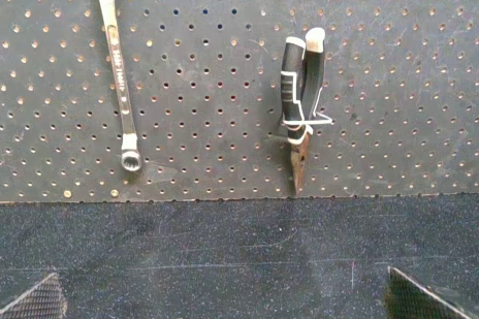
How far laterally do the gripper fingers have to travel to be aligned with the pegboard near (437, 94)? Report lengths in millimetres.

Roughly 206 millimetres to the right for the pegboard near (437, 94).

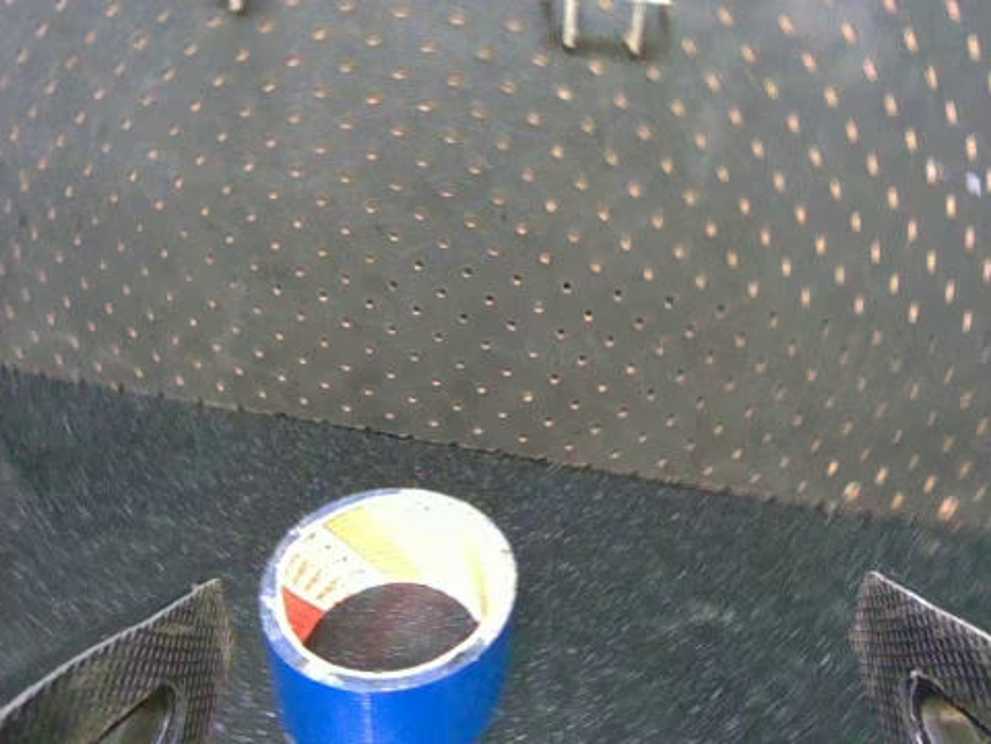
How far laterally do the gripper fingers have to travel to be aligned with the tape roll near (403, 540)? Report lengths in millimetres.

Roughly 61 millimetres to the left for the tape roll near (403, 540).

